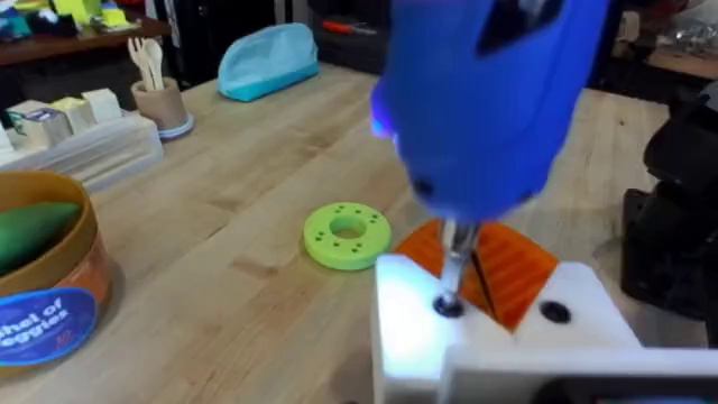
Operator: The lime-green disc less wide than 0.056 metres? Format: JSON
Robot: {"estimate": false}
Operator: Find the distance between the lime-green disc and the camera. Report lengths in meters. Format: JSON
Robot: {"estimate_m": 0.432}
